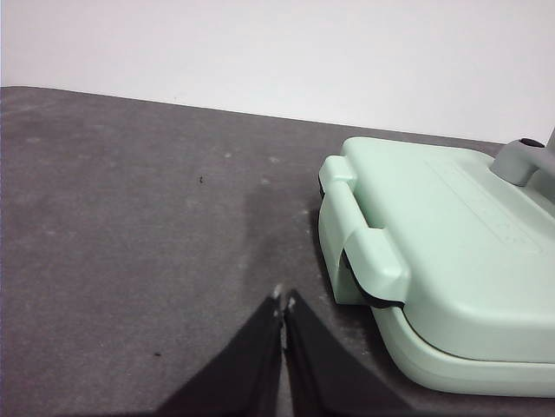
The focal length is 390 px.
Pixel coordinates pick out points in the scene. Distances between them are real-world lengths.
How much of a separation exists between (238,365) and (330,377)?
0.019 meters

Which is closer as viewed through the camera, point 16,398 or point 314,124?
point 16,398

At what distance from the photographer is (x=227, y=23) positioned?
2.040 ft

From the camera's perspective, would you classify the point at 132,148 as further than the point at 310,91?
No

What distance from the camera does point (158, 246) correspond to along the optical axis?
0.335m

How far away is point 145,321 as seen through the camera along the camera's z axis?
10.44 inches

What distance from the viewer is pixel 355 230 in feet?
0.889

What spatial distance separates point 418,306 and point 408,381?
6.9 cm

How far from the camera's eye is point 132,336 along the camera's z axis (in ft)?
0.829

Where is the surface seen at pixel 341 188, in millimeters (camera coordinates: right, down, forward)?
(48, -17, 328)

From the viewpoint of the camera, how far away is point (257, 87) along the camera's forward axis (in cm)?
67.7

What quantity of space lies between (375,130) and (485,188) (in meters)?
0.419

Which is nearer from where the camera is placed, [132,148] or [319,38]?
[132,148]

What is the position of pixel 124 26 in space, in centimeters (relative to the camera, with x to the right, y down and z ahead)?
(-24.5, -27.9, 60.7)

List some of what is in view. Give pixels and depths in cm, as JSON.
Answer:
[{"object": "griddle cover", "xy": [452, 252], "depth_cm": 24.0}]

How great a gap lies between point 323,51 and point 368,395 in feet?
2.172

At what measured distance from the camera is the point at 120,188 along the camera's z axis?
0.406 metres

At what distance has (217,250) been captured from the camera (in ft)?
1.129
